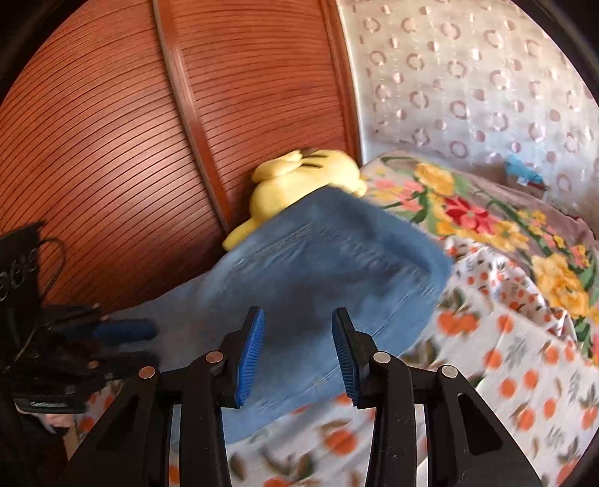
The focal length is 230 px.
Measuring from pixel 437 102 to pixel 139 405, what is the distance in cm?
190.4

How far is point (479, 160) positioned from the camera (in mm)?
1194

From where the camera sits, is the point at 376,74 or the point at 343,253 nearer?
the point at 343,253

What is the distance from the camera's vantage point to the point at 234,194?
0.64 m

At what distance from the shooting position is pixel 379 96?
1.44 m

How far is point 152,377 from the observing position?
0.06 metres

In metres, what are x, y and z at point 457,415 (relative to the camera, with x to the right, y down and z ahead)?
(0.051, 0.050, 0.048)

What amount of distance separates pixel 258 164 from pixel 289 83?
304 millimetres

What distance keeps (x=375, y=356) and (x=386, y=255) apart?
0.276ft

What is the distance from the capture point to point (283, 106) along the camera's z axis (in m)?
0.63

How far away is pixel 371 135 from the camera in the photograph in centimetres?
172.8

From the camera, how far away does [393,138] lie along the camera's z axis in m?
1.61

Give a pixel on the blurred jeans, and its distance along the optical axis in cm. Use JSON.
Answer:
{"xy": [318, 270], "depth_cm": 15.8}

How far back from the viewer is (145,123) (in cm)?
39.2

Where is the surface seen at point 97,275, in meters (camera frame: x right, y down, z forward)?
(-0.490, 0.045, 0.414)

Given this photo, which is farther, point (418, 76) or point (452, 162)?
point (452, 162)

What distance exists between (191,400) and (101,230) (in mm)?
555

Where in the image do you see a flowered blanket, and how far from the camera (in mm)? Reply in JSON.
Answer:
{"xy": [487, 225], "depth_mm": 586}

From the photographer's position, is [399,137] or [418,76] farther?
[399,137]
